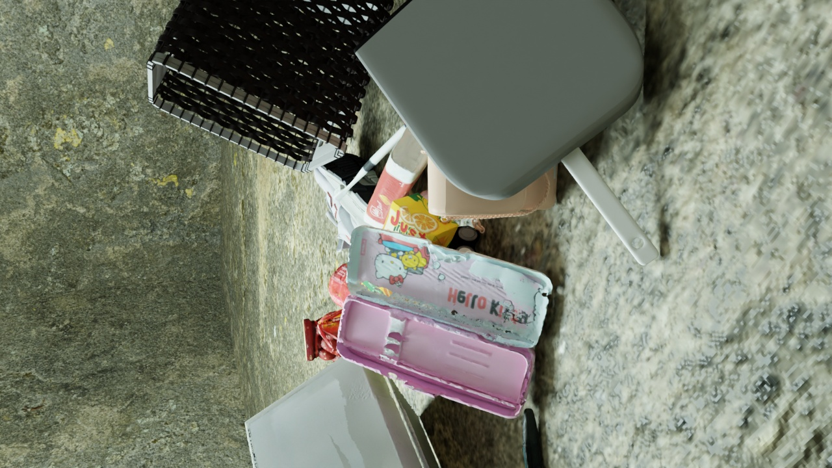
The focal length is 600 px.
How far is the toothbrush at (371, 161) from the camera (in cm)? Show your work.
Opposite edges: (333, 200), (405, 129)
Actual size parallel to the image plane ≈ 13.3 cm
Size in the image = √((405 − 333)² + (200 − 129)²) = 101 px
Depth = focal length × actual size / size in the image = 600 × 13.3 / 101 = 79.0 cm
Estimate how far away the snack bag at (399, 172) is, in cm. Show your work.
Opposite edges: (418, 141), (365, 222)
Actual size parallel to the image plane ≈ 11.1 cm
Size in the image = √((418 − 365)² + (222 − 141)²) = 97 px
Depth = focal length × actual size / size in the image = 600 × 11.1 / 97 = 68.7 cm
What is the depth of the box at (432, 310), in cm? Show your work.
Opposite edges: (346, 281), (541, 332)
Actual size parallel to the image plane ≈ 19.5 cm
Size in the image = √((541 − 346)² + (332 − 281)²) = 202 px
Depth = focal length × actual size / size in the image = 600 × 19.5 / 202 = 57.9 cm
